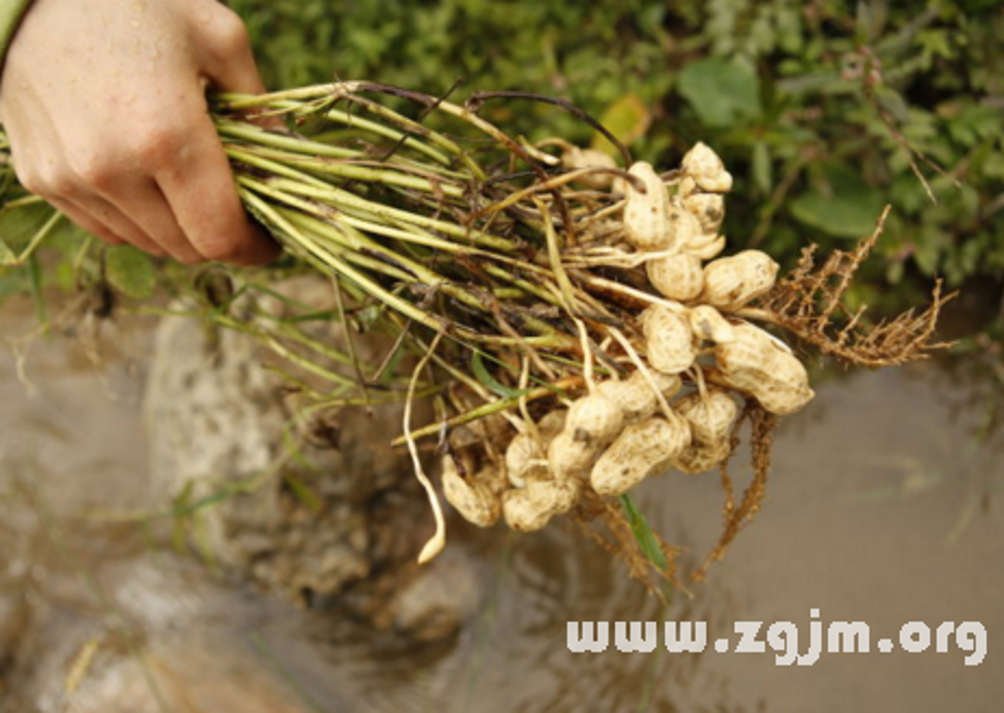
Longest side of the textured peanut shell seen at 639,455 — how long, in inches? Return JSON. -> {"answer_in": 1.4}
Looking at the picture, what's the actual width of the textured peanut shell seen at 639,455, in inches? Return JSON. -> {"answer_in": 0.7}
How wide is the green leaf seen at 839,203 from the gripper's point of view, in inches? Return JSON. -> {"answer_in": 1.4}
What's the distance to the textured peanut shell seen at 639,455 from the camera position, in inches? Return JSON. -> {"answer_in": 17.7}
